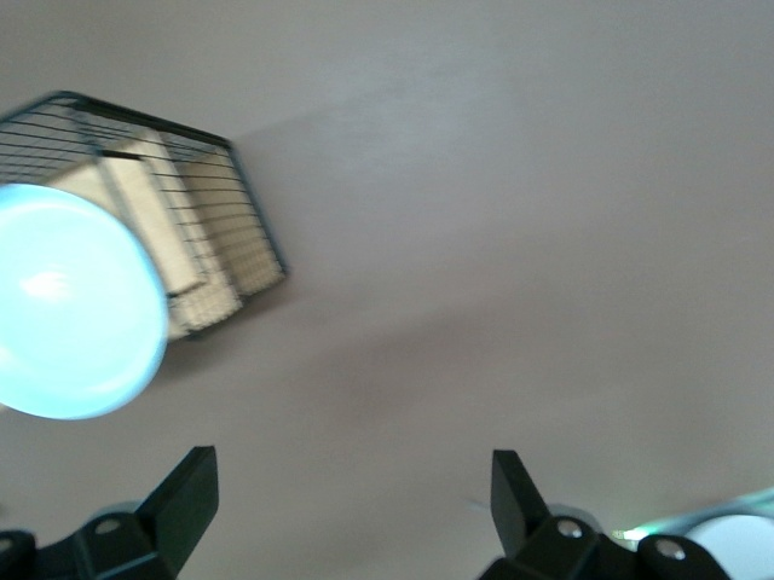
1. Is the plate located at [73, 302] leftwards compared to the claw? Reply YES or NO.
YES
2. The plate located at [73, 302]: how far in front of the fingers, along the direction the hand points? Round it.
Roughly 21 centimeters
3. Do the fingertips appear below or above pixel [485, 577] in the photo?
Above
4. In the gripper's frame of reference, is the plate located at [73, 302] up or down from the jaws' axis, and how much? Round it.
Up: 3 centimeters
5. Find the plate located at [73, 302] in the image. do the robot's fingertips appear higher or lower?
Lower
